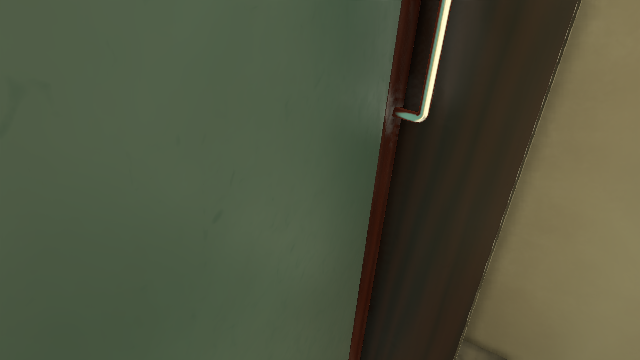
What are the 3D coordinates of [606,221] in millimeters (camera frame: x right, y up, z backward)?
(722, -105, -1119)

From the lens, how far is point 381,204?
871 millimetres

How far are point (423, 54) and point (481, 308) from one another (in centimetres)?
99.2

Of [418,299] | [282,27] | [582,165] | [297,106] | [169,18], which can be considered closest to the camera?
[169,18]

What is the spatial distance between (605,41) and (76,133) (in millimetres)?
1067

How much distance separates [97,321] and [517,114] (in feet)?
2.13

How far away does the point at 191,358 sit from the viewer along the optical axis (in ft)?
1.40

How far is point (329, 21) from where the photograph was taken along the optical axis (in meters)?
0.46

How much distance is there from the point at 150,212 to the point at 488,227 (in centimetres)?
67.0

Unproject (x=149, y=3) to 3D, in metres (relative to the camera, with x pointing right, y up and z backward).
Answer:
(-0.101, 0.104, -0.262)

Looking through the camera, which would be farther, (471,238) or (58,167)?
(471,238)

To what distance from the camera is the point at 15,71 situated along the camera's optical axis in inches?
8.23

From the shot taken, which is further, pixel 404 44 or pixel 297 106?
pixel 404 44

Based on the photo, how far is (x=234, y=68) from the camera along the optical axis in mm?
349

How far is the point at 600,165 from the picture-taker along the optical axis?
1.07 m

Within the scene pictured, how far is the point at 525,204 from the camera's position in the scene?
3.951 ft

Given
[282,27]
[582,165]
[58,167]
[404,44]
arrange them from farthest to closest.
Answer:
[582,165]
[404,44]
[282,27]
[58,167]

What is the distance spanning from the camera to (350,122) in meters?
0.60

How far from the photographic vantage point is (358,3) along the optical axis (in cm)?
50.7

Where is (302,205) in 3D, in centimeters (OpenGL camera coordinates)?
(-2.1, -3.1, -54.5)

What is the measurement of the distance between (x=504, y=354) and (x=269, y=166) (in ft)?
4.43

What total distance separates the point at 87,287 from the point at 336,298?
0.56m

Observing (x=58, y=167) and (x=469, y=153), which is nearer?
(x=58, y=167)
